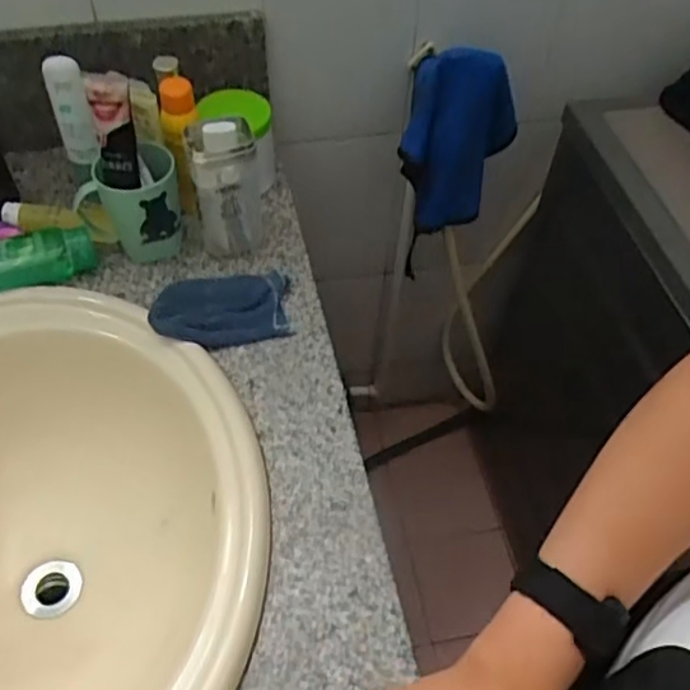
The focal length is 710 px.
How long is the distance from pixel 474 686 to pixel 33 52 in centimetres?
79.7

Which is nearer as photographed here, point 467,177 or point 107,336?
point 107,336

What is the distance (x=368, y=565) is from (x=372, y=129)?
0.661 metres

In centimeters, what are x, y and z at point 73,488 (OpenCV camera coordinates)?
(-28.4, 14.9, 73.9)

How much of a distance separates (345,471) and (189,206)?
1.255 feet

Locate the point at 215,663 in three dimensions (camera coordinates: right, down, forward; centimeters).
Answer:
(-9.9, 24.4, 54.3)

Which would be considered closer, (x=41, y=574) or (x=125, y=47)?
(x=41, y=574)

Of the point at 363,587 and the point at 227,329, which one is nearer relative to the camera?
the point at 363,587

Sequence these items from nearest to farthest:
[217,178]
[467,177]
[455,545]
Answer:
1. [217,178]
2. [467,177]
3. [455,545]

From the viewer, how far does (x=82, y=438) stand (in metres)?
0.739

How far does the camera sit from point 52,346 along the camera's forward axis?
28.48 inches

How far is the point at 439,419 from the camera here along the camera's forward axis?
1.591 metres

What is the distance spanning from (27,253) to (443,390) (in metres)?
0.987

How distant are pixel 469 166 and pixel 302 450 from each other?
0.539 m

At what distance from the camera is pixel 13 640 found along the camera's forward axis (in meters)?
0.704

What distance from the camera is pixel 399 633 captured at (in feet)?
1.873

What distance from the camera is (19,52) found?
812mm

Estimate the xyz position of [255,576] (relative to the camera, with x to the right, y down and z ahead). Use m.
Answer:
(-0.072, 0.186, 0.572)

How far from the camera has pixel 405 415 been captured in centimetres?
157.4

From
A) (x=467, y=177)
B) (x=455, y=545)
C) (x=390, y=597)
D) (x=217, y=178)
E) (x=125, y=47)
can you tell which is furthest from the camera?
(x=455, y=545)

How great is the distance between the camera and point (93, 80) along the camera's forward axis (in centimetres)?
69.5

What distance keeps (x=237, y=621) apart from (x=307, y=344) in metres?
0.287

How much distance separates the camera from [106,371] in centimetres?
72.9
